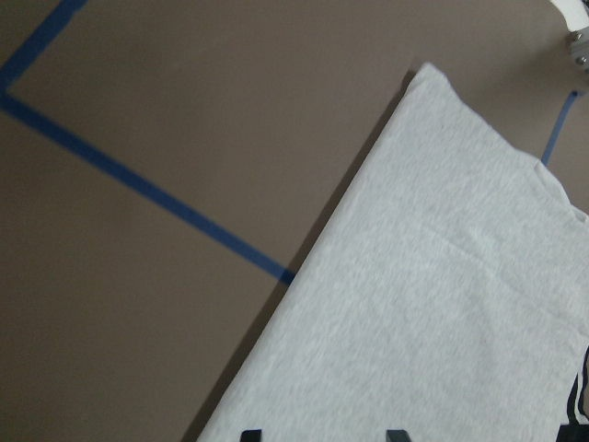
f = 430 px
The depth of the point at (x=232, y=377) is 283 millimetres.
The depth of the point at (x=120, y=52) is 263 millimetres.
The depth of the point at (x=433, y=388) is 357 millimetres.
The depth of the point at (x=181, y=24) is 280 millimetres.
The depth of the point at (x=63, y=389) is 240 millimetres.
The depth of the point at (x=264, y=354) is 293 millimetres.
